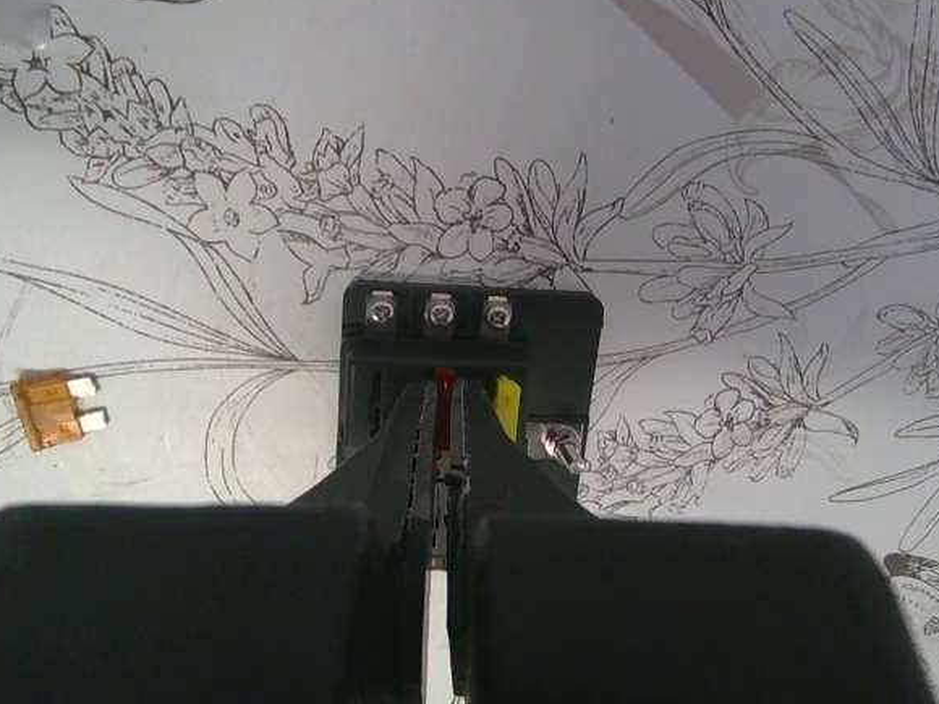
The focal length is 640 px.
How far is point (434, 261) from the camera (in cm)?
17.0
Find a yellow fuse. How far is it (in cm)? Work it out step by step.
Location: (47, 397)
Opposite edges: (48, 376), (72, 441)
Size in the image = √((72 - 48)² + (441 - 376)²) = 69 px
Real size ≈ 1.8 cm
Distance from the camera = focal length × real size / size in the image = 640 × 1.8 / 69 = 16.7 cm
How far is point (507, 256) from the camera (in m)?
0.17
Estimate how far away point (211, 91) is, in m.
0.15
